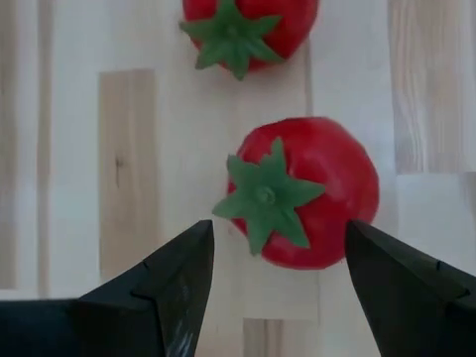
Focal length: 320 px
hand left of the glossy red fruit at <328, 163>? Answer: yes
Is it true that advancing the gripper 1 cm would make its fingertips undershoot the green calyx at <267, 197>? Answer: yes
